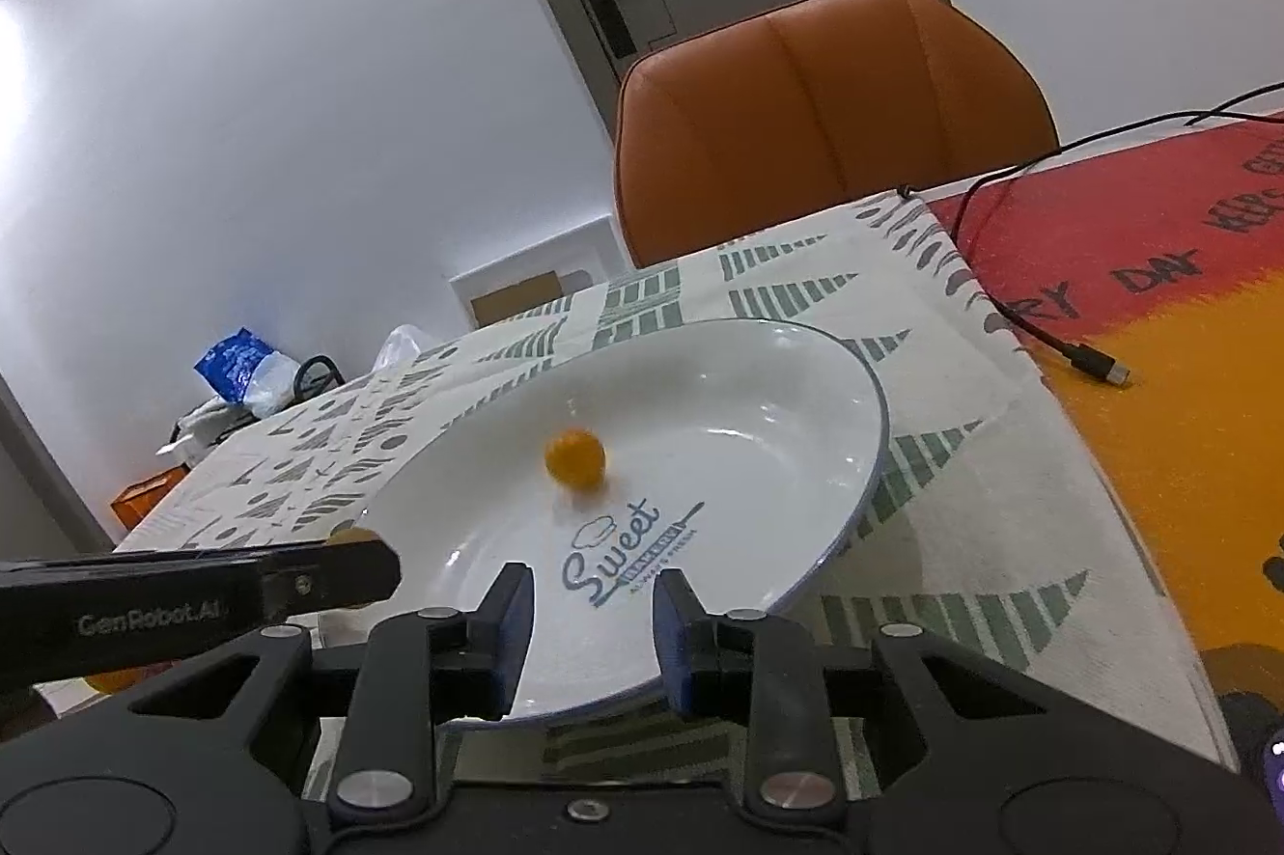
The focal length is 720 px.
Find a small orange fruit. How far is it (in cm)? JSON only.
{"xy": [575, 457], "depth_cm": 28.9}
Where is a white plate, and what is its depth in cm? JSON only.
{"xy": [741, 436], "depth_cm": 27.2}
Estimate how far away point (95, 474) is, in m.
2.42
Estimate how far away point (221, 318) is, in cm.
202.0
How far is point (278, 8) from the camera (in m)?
1.54
